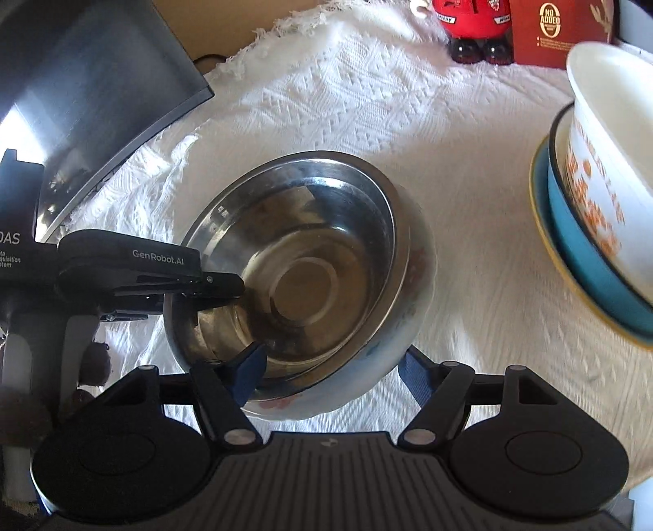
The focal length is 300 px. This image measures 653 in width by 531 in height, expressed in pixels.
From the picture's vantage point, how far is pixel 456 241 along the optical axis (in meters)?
0.204

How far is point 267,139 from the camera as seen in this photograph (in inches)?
13.02

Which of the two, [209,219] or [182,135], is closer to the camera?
[209,219]

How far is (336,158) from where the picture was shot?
0.533ft

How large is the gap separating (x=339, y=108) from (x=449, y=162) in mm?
161

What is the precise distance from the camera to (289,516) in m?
0.036

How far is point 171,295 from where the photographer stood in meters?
0.158

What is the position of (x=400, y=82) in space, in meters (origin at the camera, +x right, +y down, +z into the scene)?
(0.084, -0.227, 0.301)

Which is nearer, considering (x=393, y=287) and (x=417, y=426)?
(x=417, y=426)

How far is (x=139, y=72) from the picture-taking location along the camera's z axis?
0.854 ft

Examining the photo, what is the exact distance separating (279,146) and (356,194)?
0.682 ft

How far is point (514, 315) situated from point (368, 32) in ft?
1.252

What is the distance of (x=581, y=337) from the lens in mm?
138

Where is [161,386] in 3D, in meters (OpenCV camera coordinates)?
(-0.049, 0.033, 0.074)

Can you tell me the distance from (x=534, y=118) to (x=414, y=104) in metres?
0.134

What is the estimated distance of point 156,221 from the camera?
28.7 centimetres

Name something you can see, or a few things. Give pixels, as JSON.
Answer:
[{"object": "dark screen", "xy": [82, 102]}, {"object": "blue bowl", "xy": [588, 261]}, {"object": "white printed bowl", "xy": [604, 163]}, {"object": "steel bowl", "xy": [302, 261]}]

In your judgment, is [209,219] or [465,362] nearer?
[465,362]
